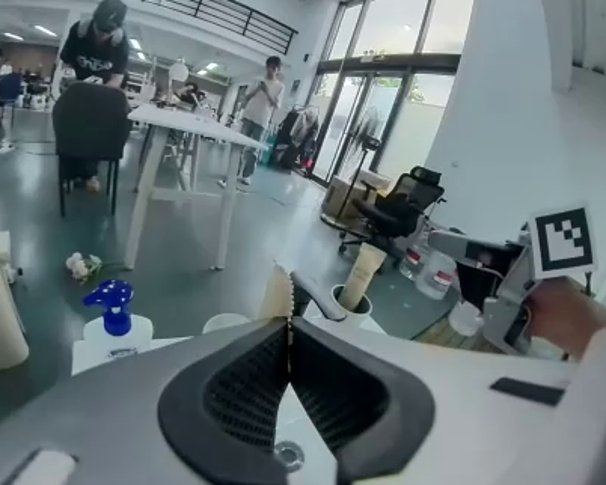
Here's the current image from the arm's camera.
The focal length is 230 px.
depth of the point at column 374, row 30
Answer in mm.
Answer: 3152 millimeters
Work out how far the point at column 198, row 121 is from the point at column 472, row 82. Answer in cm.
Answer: 300.3 centimeters
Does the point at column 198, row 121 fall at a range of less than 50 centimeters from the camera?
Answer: no
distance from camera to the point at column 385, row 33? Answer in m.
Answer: 3.004 meters
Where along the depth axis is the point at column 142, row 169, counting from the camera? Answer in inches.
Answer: 79.2 inches
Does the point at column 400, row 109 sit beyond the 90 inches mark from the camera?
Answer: yes
